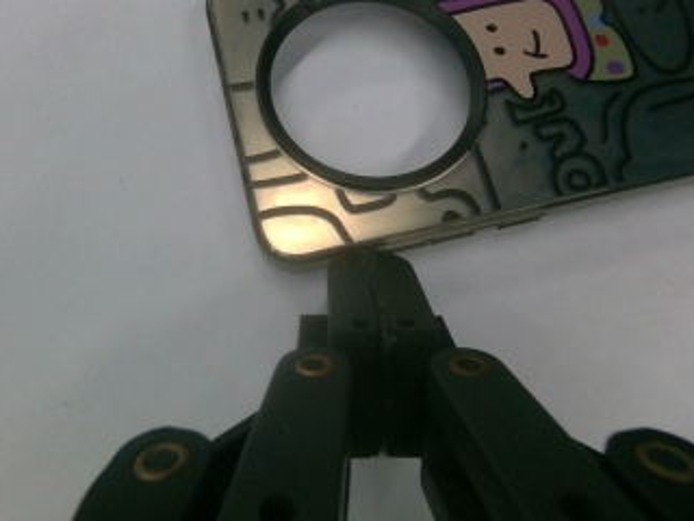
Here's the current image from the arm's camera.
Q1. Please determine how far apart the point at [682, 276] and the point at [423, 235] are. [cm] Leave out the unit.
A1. 7.5

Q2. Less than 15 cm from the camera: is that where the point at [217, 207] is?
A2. Yes

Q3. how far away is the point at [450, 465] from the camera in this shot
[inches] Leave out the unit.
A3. 2.7

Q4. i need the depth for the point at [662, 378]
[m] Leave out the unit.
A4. 0.117

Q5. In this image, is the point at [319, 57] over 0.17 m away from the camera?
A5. No

